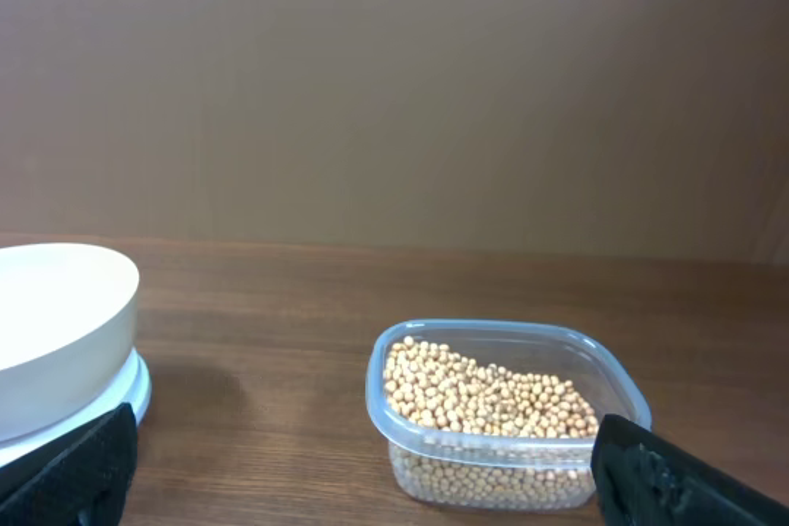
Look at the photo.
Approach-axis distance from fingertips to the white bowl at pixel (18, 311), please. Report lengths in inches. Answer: 9.4 in ahead.
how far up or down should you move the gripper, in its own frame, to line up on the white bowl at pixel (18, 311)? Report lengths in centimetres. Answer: Move 11.4 cm down.
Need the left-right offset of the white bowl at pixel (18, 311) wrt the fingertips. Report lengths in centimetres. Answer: Looks like 27.0 cm to the left.
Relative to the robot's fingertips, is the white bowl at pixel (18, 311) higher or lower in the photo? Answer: The white bowl at pixel (18, 311) is higher in the photo.
